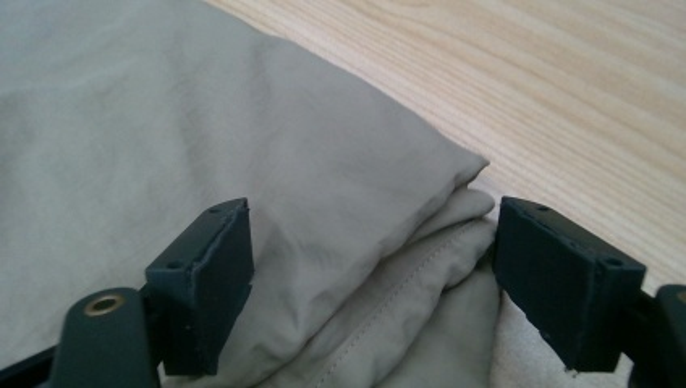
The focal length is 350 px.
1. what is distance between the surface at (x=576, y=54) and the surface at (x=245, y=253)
The distance is about 15.6 centimetres.
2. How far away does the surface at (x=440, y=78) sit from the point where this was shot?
The surface at (x=440, y=78) sits about 14.4 centimetres away.
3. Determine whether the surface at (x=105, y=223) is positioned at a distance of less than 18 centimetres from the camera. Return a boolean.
True
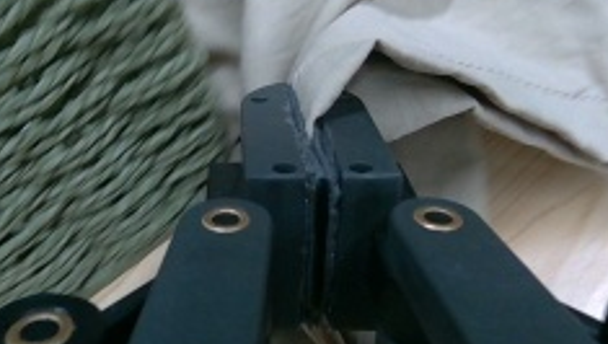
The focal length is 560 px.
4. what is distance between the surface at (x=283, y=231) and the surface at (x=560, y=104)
The distance is about 8.4 centimetres.
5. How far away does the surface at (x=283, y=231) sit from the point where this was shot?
The surface at (x=283, y=231) sits about 9.0 centimetres away.
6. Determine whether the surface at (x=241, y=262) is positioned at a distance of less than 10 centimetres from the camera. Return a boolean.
True
